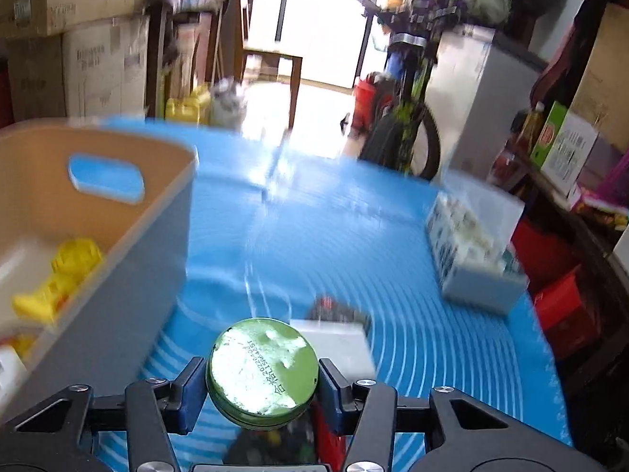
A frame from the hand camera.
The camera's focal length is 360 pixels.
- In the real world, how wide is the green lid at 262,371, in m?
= 0.038
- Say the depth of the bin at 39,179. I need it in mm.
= 269
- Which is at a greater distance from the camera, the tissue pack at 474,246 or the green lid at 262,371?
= tissue pack
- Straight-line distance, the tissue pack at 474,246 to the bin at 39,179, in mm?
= 420
